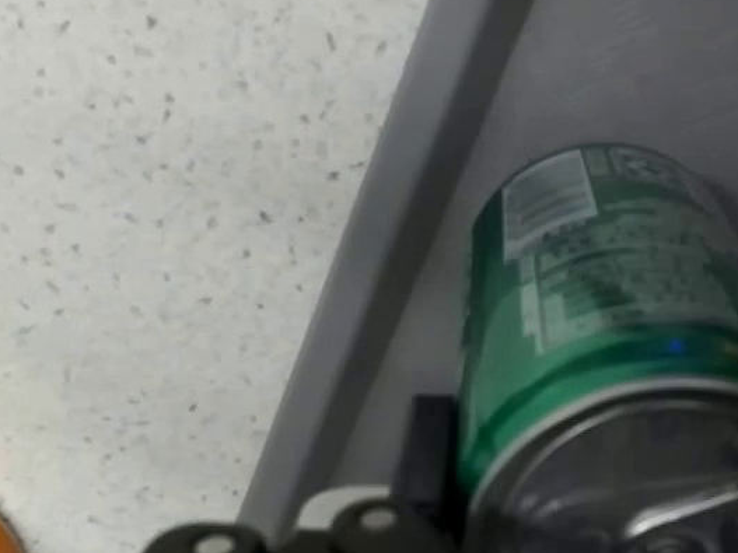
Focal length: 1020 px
[request] How far is it from the green can seen at <614, 279> over to point <721, 238>?
1) 3.3cm
2) 2.2cm
[reply] 1)
[request] Tell me how much more distant point <91, 128> is than point <721, 238>.
1) 31.5cm
2) 7.1cm
3) 15.0cm
[reply] 2)
[request] Does point <195, 238> lie farther from the camera than point <633, 543>?
1) No
2) Yes
[reply] 2)
[request] Which one is closer to the lens, point <137, 3> or the green can seen at <614, 279>, in this image?
1) point <137, 3>
2) the green can seen at <614, 279>
[reply] 2)
[request] For this image, determine the depth of point <510, 479>.
1) 13.2cm
2) 9.1cm
3) 27.4cm
4) 19.0cm
[reply] 1)
[request] For the log: distance between point <195, 238> and point <425, 361>?
1) 13.9cm
2) 9.4cm
3) 6.4cm
4) 4.3cm
[reply] 3)
[request] Quick one: depth of point <425, 361>?
1) 36.2cm
2) 25.5cm
3) 51.3cm
4) 72.9cm
[reply] 2)
